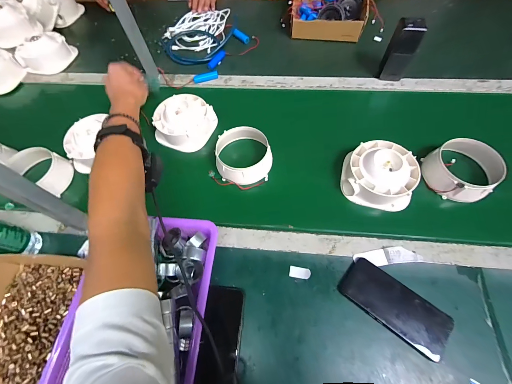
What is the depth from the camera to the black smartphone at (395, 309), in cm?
39.1
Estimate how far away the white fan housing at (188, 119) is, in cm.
58.6
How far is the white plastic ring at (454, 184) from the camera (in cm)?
49.0
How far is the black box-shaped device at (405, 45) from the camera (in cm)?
57.1
